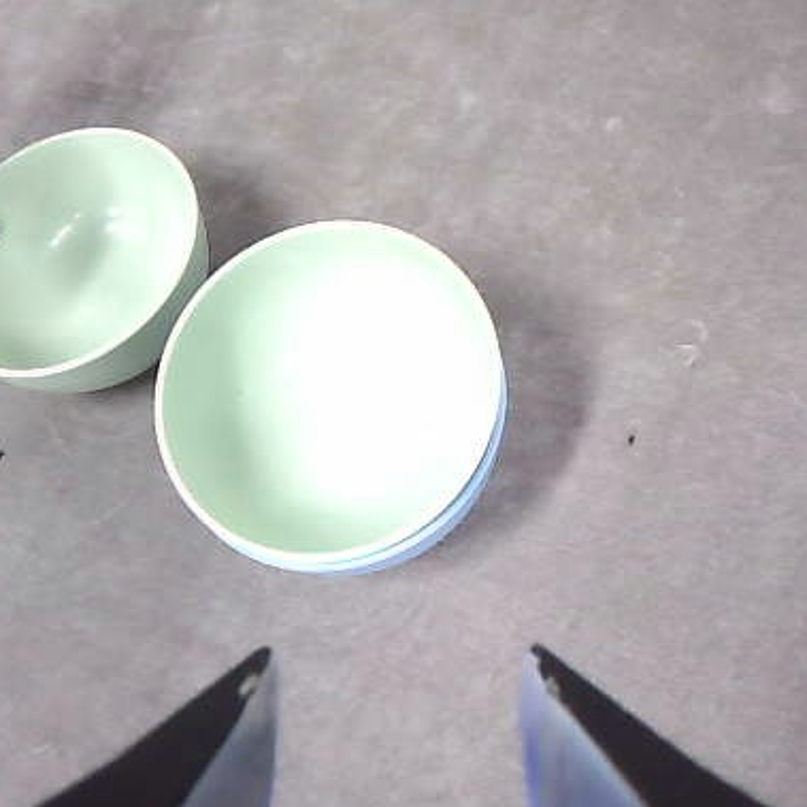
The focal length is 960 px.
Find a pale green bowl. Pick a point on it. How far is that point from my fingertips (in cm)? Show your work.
Where the fingertips would meet: pixel (401, 671), depth: about 13.4 cm
Pale green bowl: pixel (326, 403), depth: about 43.1 cm
Ahead = object depth - fingertip depth = 43.1 - 13.4 = 29.7 cm
Right of the fingertips: about -3.4 cm
Down from the fingertips: about -6.3 cm
Distance = sqrt(ahead^2 + right^2 + down^2) = sqrt(29.7^2 + (-3.4)^2 + (-6.3)^2) = 30.6 cm
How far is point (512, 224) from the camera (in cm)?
46.0
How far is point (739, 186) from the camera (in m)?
0.437
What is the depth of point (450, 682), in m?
0.383
